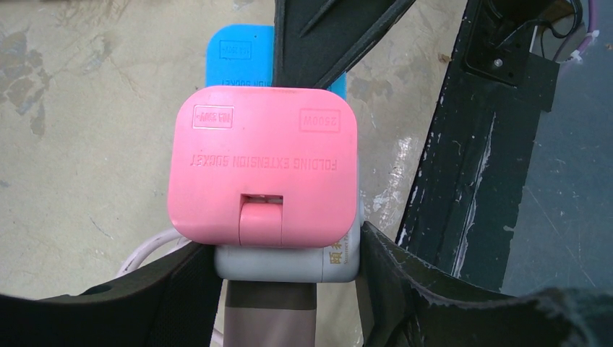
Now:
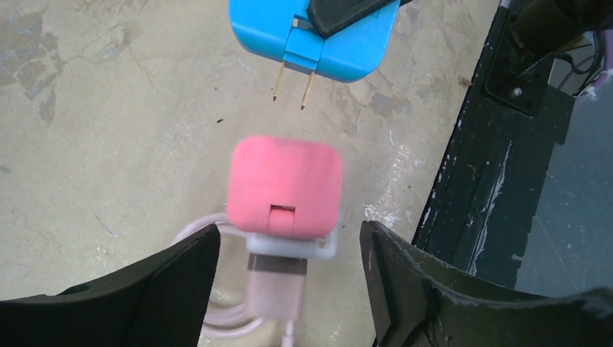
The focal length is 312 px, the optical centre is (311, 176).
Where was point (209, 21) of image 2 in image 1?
[186, 23]
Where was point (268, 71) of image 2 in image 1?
hidden
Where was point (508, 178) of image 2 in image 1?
[495, 150]
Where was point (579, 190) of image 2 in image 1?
[569, 156]
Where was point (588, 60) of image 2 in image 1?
[569, 23]
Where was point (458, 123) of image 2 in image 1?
[440, 100]
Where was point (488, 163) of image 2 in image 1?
[473, 137]
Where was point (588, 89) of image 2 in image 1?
[573, 53]
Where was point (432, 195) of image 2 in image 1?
[419, 174]
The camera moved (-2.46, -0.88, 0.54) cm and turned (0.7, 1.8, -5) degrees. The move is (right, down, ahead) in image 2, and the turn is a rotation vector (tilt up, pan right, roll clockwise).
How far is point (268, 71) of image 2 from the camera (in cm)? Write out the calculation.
Same point in image 1: hidden, so can't triangulate
Estimated depth ≈ 32.6 cm
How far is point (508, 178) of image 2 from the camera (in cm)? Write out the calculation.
Same point in image 1: (495, 150)
Lens distortion: small
Without the rotation = (495, 150) rotated by (-0.7, -1.8, 5) degrees = (483, 170)
Parallax in x = 483 - 508 = -25 px
Pixels from centre = 483 - 311 = 172 px
Depth = (focal length * move right - pixels from centre * move ahead) / parallax = (312 * (-2.46) - 172 * 0.54) / (-25) = (-767.52 - 92.88) / (-25) = -860.4 / (-25) = 34.4 cm
